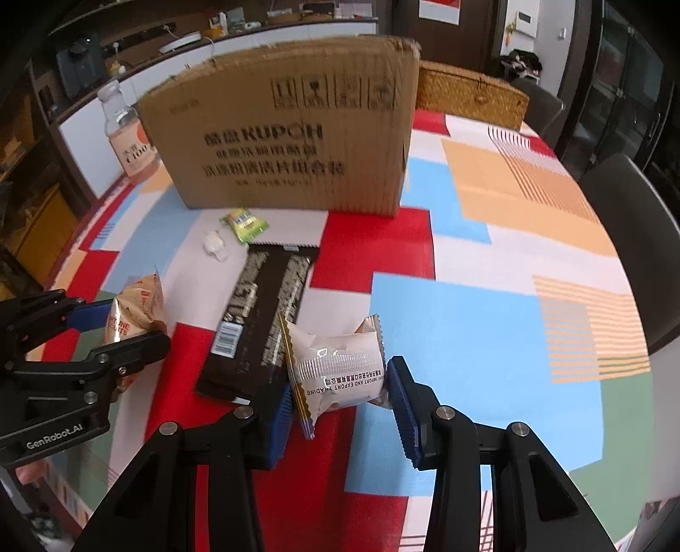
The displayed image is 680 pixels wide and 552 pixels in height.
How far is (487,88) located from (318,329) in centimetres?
52.6

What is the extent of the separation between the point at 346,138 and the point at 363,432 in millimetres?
195

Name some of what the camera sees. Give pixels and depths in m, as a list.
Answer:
- white wrapped pastry (336,370): 0.096 m

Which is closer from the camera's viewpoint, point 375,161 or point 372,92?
point 372,92

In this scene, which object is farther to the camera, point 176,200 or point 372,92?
point 176,200

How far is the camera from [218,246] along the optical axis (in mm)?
210

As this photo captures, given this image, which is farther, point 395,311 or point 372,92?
point 395,311

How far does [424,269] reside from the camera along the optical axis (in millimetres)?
202

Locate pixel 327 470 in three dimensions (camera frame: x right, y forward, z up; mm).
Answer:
(-10, 129, -105)

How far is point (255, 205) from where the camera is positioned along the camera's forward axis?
239 mm

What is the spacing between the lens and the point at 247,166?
19.5 centimetres

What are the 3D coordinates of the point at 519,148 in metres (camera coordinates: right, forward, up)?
(0.316, 0.339, 0.259)

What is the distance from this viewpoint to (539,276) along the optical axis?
0.20 metres

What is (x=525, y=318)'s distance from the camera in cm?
17.6

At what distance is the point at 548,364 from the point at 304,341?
188mm

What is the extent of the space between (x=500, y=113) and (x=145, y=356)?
25.11 inches

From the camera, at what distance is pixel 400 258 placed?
20.7 cm

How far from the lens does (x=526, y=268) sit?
0.20 m
